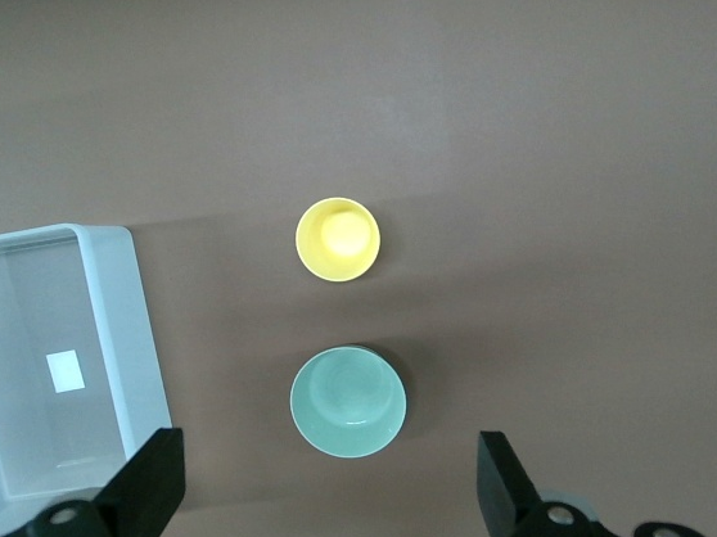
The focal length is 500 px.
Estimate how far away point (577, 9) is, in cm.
49.7
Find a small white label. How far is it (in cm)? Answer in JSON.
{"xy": [62, 364], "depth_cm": 56.6}
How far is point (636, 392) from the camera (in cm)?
53.9
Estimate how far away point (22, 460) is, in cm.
58.3
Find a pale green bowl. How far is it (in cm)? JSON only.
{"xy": [348, 398], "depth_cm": 55.6}
